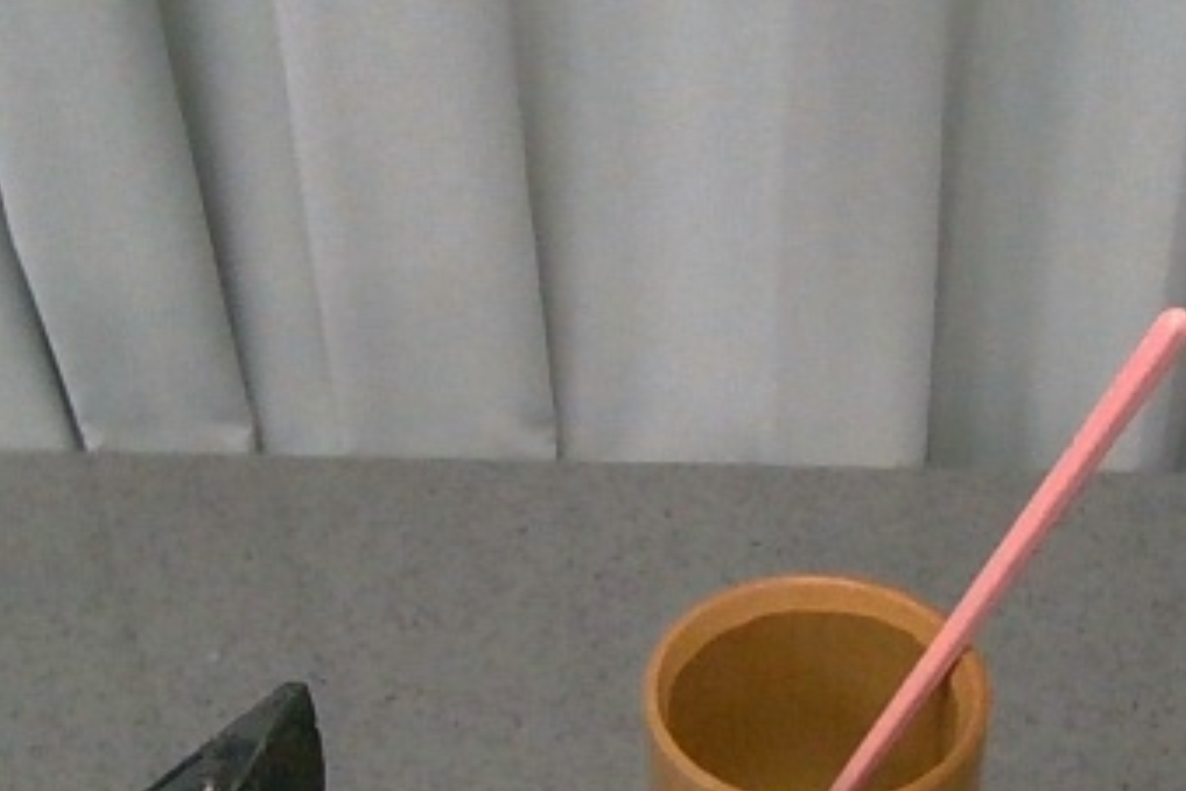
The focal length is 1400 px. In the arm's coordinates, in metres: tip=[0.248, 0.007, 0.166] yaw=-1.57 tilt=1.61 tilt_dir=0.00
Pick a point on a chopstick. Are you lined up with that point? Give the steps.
Chopstick: pixel (1016, 551)
Going straight down, the gripper lands: below the image
Error right in the image ≈ 0.049 m
Error up in the image ≈ 0.191 m
Image right, in the arm's axes = (cos(yaw), sin(yaw)) = (cos(-1.57), sin(-1.57)) = (0.001, -1.000)
Image up, in the arm's axes = (-sin(yaw), cos(yaw)) = (1.000, 0.001)
Move = error right × image right + error up × image up = 0.049 × (0.001, -1.000) + 0.191 × (1.000, 0.001) = (0.191, -0.049) m
Target = tip + move = (0.248, 0.007) + (0.191, -0.049) = (0.439, -0.042) m
Length of the move = √(0.191² + (-0.049)²) = 0.197 m
Lined up (within 0.02 m)? 0.197 ≥ 0.02, so no
